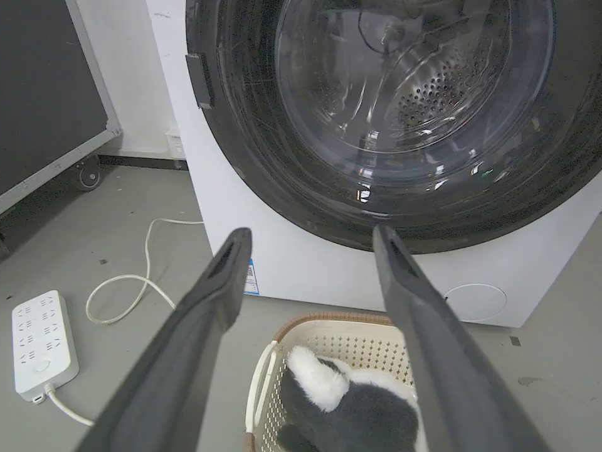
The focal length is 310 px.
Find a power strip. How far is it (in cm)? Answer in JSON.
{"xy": [44, 356], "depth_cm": 54.7}
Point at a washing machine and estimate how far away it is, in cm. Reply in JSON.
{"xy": [440, 118], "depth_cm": 41.2}
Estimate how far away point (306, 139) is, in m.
0.436
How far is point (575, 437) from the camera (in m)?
0.457
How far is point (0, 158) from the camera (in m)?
0.718
